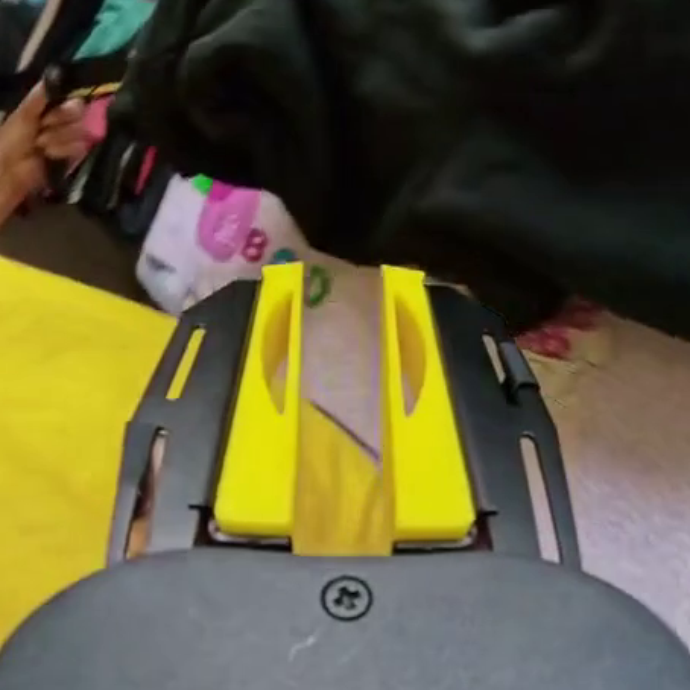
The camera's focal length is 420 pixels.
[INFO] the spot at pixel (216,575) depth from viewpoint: 5.1 cm
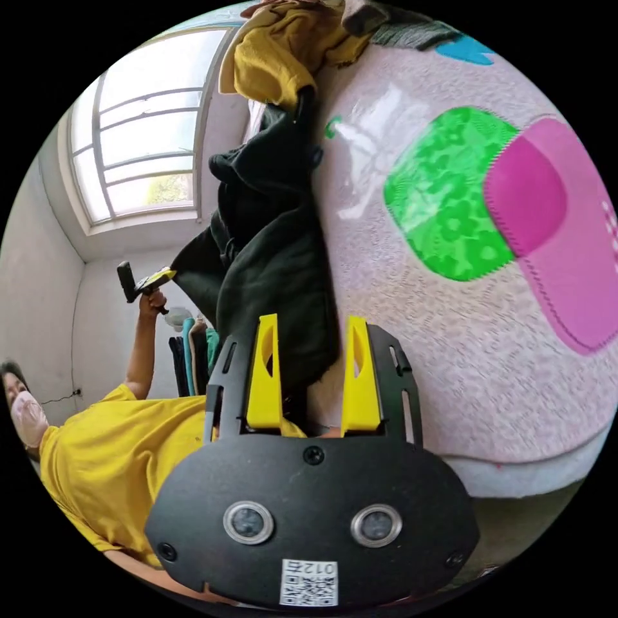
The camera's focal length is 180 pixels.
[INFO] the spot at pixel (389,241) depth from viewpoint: 15.3 cm
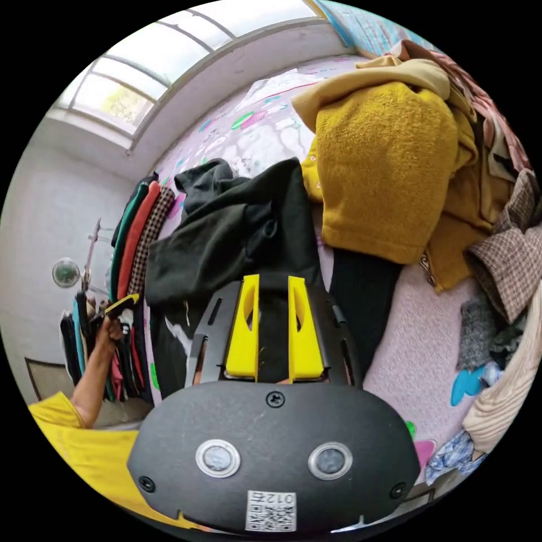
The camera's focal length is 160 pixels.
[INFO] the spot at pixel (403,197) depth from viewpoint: 11.9 cm
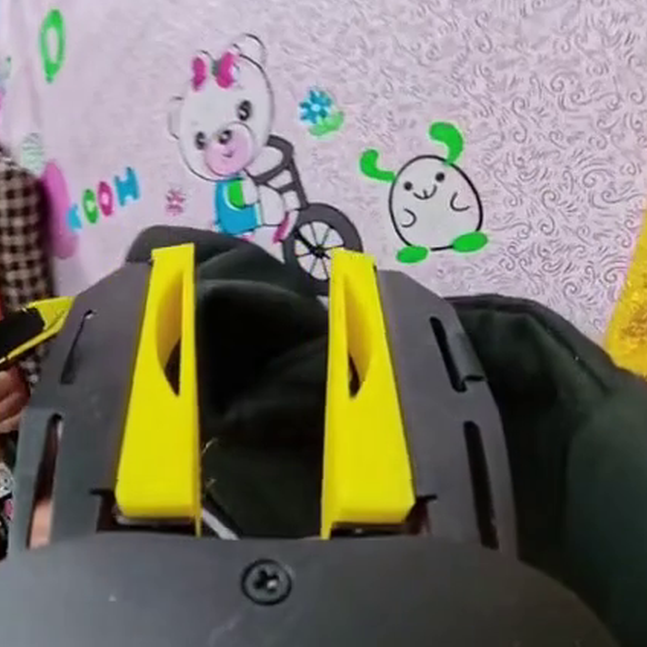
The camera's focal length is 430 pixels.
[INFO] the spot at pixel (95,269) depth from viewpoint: 43.9 cm
